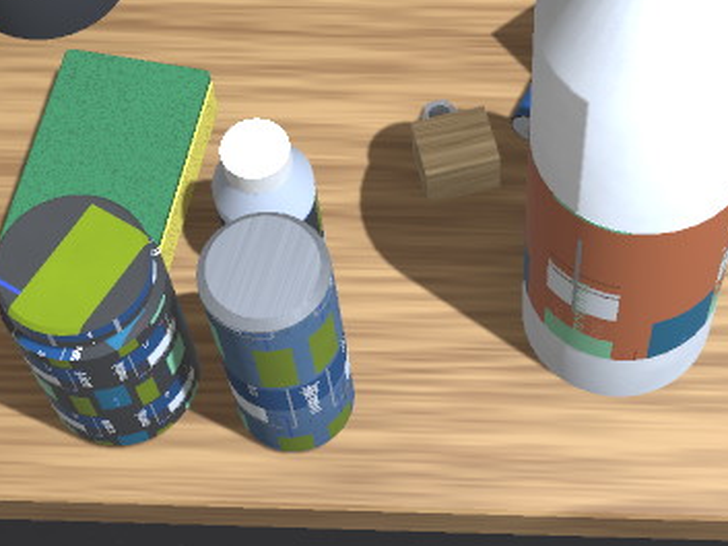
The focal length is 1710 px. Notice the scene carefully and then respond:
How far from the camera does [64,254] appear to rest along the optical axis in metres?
0.690

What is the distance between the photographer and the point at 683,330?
2.382ft

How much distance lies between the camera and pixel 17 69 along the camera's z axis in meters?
0.878

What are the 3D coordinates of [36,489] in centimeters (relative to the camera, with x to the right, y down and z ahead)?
(-14.7, 9.7, 77.2)

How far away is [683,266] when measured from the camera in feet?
2.185

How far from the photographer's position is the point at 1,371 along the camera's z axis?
0.800 m

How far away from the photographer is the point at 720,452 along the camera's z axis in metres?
0.758

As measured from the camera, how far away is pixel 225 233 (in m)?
0.672

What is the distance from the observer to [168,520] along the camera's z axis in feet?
2.577

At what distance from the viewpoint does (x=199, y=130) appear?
0.829 meters
